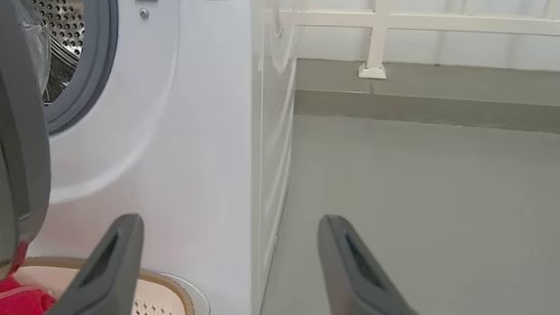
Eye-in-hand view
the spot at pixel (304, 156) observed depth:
108.6 centimeters
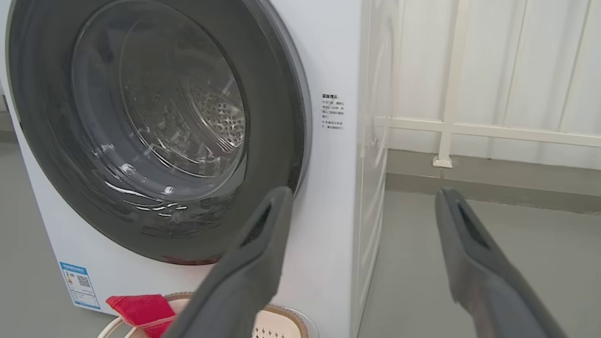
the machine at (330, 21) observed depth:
43.7 centimeters
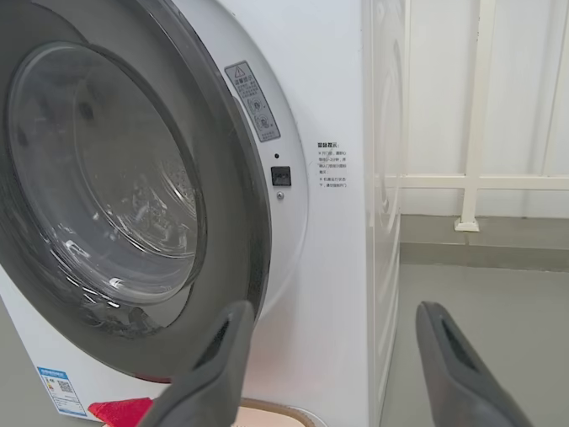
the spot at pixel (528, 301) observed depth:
99.9 centimeters
